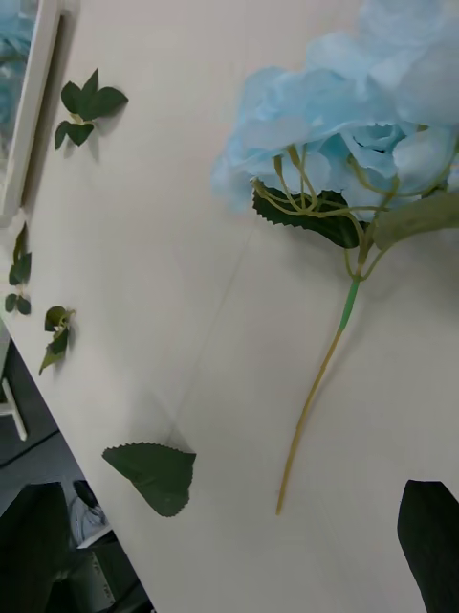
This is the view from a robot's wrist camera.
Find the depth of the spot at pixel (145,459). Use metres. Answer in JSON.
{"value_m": 0.329}
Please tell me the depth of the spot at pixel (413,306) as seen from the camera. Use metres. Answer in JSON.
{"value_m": 0.204}
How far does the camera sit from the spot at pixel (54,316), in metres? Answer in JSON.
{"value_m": 0.506}
